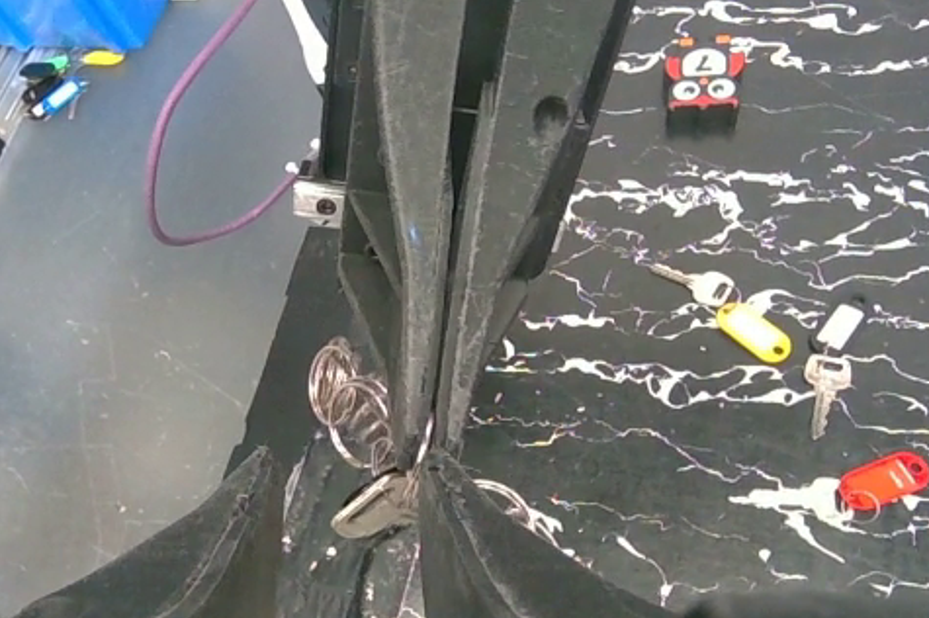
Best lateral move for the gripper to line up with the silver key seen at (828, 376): right.
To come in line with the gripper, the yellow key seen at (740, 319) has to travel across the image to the left.
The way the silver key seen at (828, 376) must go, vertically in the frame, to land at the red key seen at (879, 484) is down.
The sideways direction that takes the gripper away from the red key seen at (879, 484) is left.
